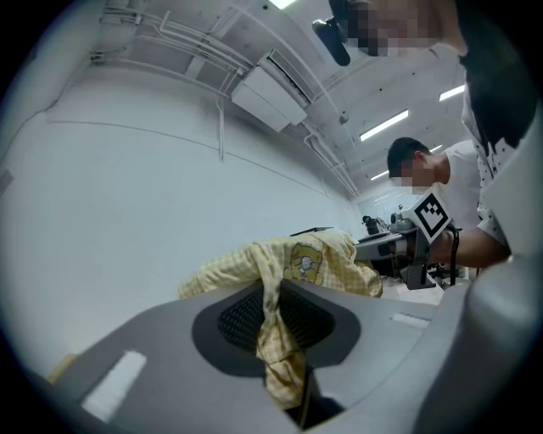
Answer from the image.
front-most of point <296, 183>, point <250, 197> ... point <250, 197>
point <370, 247> depth (metres) ... 0.17
viewer distance to point <249, 152> (metres) ... 1.37
sensor-to-point <245, 120> distance (metres) ... 1.58
closer: point <324, 169> or point <276, 125> ... point <276, 125>
